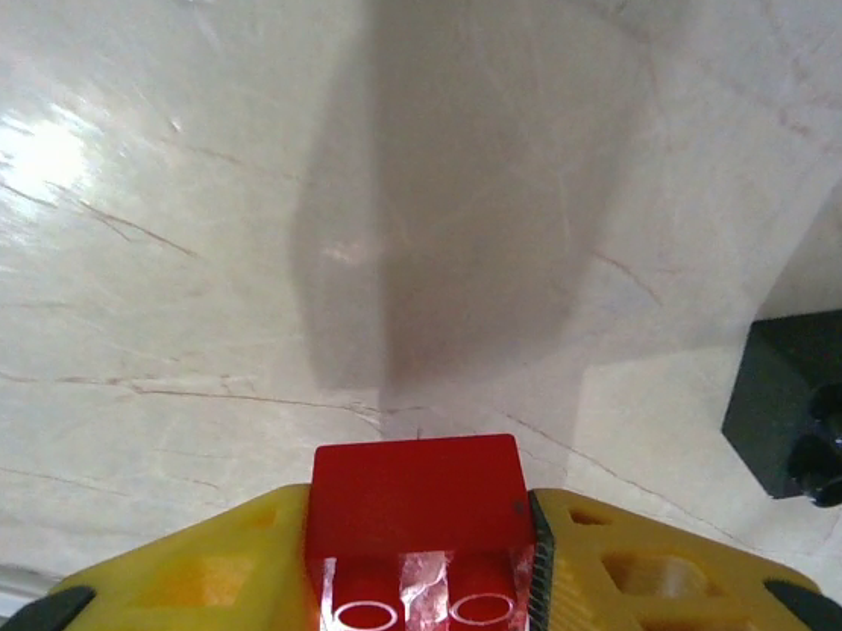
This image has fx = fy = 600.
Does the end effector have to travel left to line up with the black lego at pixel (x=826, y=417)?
Nope
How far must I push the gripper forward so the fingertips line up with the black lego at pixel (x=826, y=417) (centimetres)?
1.7 cm
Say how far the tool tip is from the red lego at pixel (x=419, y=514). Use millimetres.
11 mm
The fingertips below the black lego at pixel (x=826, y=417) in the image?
Yep
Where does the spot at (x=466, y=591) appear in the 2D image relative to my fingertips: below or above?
Below
